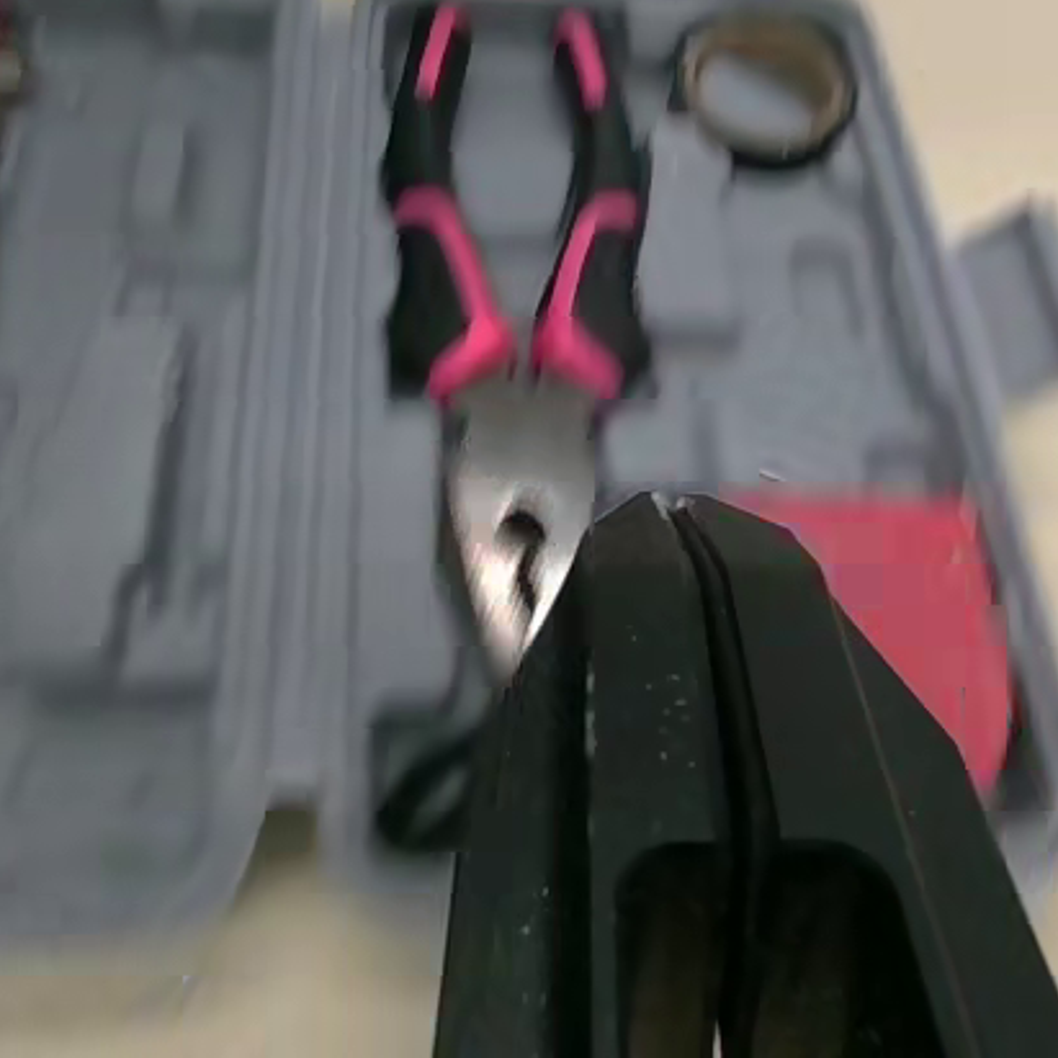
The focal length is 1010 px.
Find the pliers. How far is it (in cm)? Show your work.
Pixel: (523, 426)
Opposite edges: (386, 342), (646, 334)
Span in the image = sqrt((646 - 386)**2 + (342 - 334)**2) = 260 px
Actual span ~ 4.6 cm
Depth = focal length * actual span / span in the image = 1010 * 4.6 / 260 = 17.9 cm
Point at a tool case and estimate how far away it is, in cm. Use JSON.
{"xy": [117, 613], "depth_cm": 15.9}
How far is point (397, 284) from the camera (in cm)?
18.4
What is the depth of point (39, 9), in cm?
21.7
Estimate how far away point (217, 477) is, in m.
0.17
